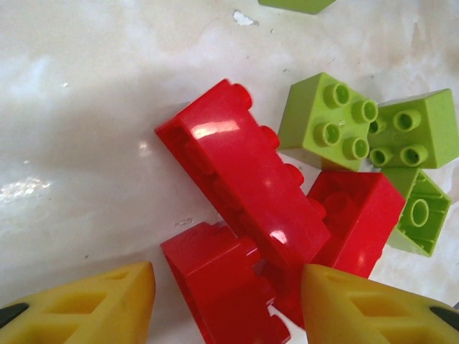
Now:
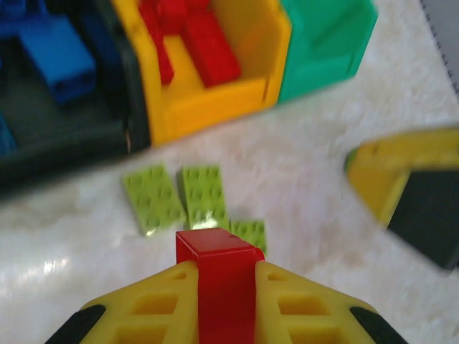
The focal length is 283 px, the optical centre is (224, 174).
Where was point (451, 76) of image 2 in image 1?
out of view
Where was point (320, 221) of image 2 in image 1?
out of view
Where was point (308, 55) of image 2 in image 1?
out of view
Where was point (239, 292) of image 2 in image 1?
moved
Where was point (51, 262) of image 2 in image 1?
out of view
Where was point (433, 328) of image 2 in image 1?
out of view
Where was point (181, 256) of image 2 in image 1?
on the gripper
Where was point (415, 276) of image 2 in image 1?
out of view
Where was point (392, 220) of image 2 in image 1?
moved
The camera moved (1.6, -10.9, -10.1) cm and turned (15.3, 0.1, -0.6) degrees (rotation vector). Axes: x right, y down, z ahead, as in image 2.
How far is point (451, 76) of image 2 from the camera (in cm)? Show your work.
In image 1: out of view, so can't triangulate
Depth ≈ 52.6 cm
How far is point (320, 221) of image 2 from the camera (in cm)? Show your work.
In image 1: out of view, so can't triangulate
Depth ≈ 28.6 cm
